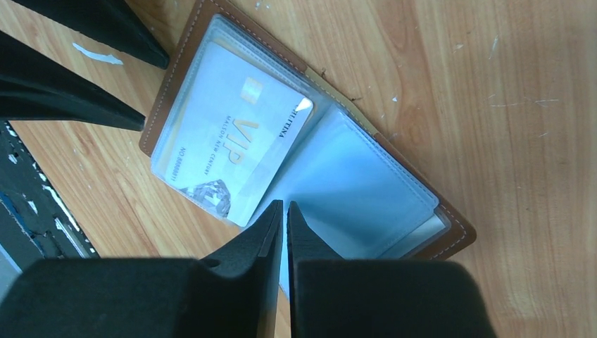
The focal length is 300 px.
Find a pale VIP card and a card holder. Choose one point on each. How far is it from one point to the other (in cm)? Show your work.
Pale VIP card: at (245, 113), depth: about 13.9 cm
Card holder: at (436, 232), depth: about 12.9 cm
Gap in the image plane: about 9.9 cm
Depth gap = 13.9 - 12.9 = 1.0 cm
Total distance = sqrt(gap in the image plane^2 + depth gap^2) = sqrt(9.9^2 + 1.0^2) = 10.0 cm
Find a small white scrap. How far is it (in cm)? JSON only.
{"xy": [108, 59], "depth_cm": 16.8}
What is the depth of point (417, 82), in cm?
12.6
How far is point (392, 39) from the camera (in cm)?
12.2
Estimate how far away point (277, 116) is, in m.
0.14
